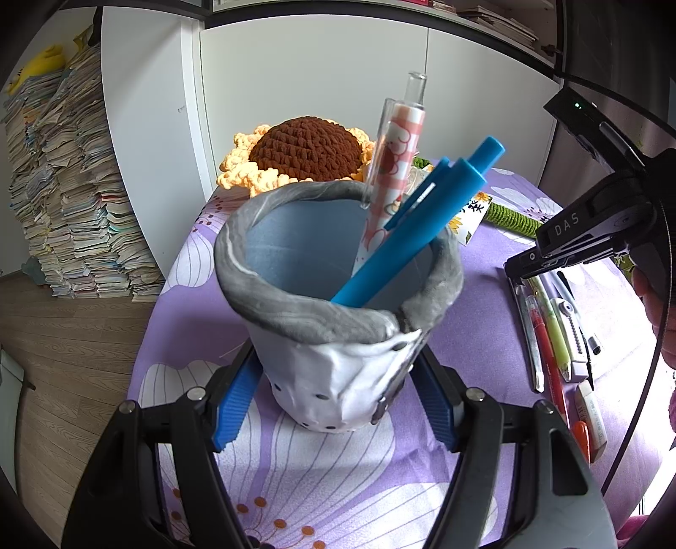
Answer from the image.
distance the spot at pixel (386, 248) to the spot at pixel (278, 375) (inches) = 2.0
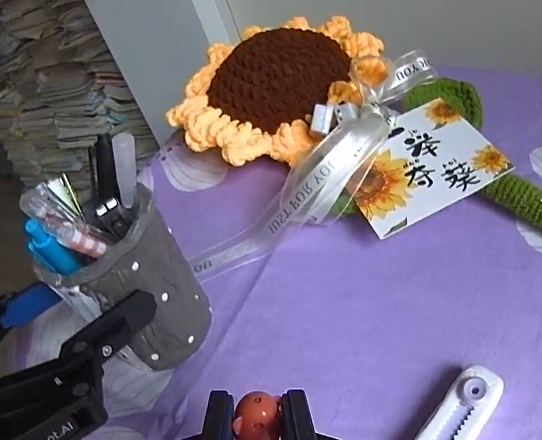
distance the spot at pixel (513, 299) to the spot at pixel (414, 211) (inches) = 3.2
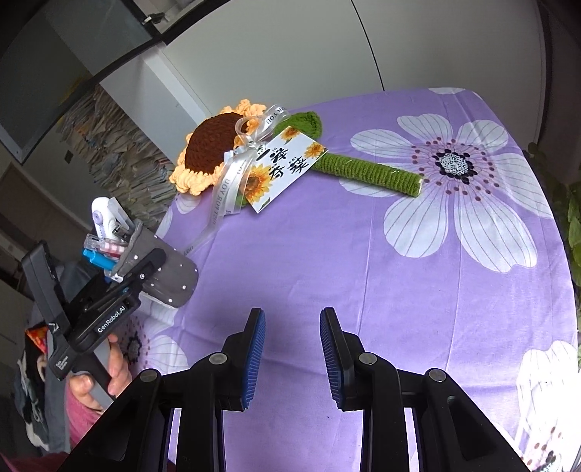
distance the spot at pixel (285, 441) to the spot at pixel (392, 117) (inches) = 15.8
